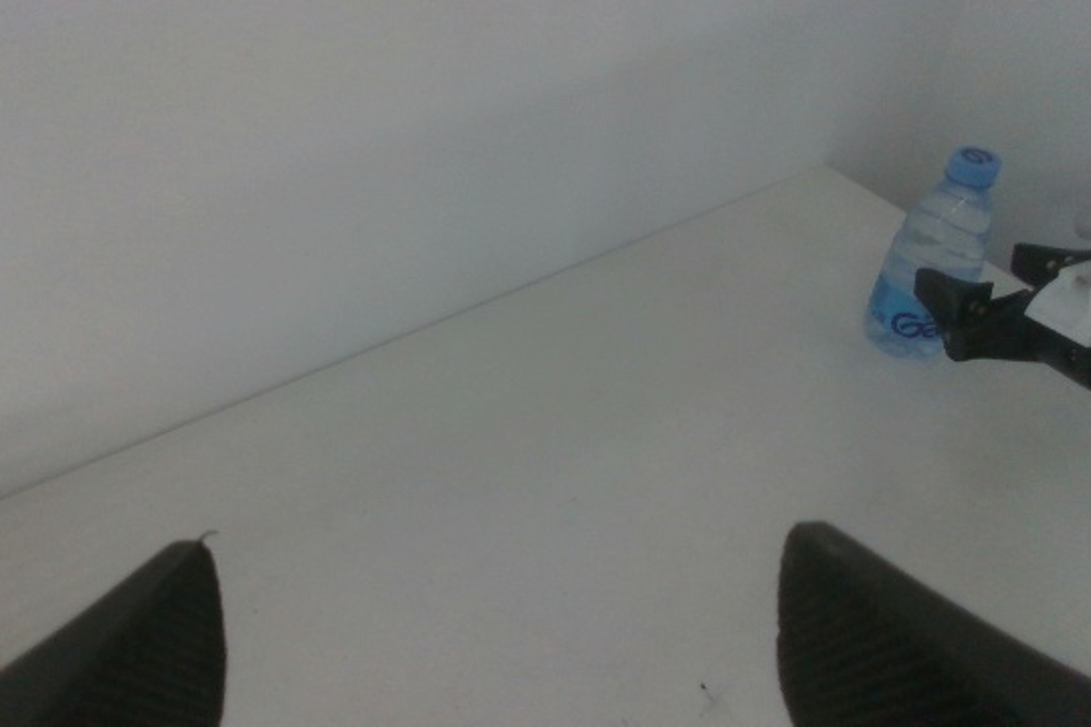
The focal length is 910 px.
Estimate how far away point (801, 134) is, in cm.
86.5
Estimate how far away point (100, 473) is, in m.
0.653
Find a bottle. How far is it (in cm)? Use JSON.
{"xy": [940, 241], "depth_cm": 63.5}
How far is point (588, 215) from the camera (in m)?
0.778
